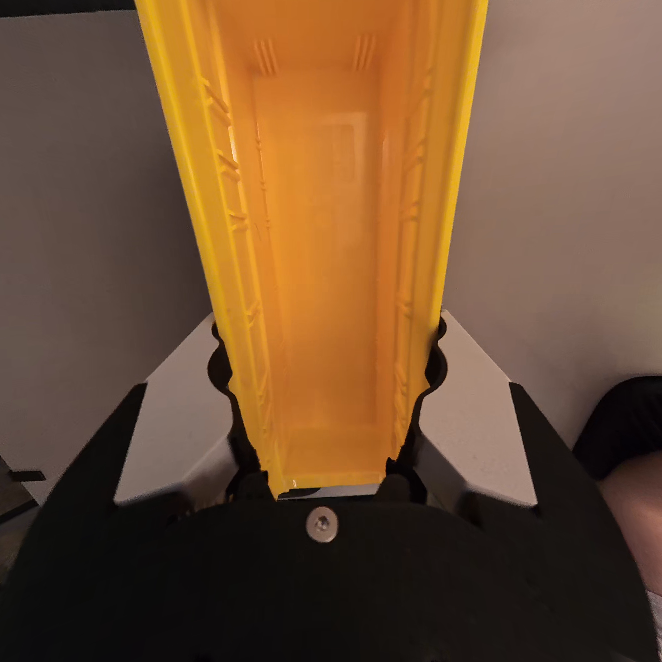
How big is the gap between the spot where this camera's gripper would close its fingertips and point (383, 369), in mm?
87

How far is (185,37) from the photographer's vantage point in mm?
101

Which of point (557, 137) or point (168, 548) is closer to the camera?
point (168, 548)

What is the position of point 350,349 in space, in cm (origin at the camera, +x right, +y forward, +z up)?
(1.7, 23.4, -1.6)

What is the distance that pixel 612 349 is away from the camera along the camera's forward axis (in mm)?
351

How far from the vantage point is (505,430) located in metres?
0.07

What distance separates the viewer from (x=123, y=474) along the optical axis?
62mm

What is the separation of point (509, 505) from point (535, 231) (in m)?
0.32

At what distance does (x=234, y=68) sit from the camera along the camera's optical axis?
0.14m

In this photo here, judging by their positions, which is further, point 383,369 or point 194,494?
point 383,369

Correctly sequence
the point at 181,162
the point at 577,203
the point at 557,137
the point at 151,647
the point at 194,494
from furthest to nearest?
the point at 577,203 > the point at 557,137 > the point at 181,162 > the point at 194,494 > the point at 151,647

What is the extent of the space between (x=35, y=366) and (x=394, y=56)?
0.47m

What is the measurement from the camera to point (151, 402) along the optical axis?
8.0 centimetres

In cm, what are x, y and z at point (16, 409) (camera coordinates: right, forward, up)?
(-40.5, 35.8, -10.2)

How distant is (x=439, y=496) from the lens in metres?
0.07

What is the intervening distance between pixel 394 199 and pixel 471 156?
0.16 meters

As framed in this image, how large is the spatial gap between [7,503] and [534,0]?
2.45m

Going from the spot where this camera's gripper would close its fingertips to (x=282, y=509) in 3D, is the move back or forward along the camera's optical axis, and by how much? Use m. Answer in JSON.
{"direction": "back", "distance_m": 0.101}

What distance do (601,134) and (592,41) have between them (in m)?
0.07

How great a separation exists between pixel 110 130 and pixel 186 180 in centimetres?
22.4

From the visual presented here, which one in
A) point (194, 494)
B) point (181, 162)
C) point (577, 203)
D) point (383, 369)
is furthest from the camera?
point (577, 203)

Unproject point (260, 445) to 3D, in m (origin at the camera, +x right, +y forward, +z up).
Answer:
(-0.044, 0.175, -0.072)

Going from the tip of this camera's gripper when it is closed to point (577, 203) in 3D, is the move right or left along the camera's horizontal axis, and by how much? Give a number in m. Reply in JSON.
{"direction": "right", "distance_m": 0.246}

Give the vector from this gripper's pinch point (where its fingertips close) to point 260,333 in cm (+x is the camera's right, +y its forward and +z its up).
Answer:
(-4.3, 1.8, -1.6)

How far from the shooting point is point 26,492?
1.43 metres

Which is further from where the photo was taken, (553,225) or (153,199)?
(553,225)

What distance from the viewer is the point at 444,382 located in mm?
86
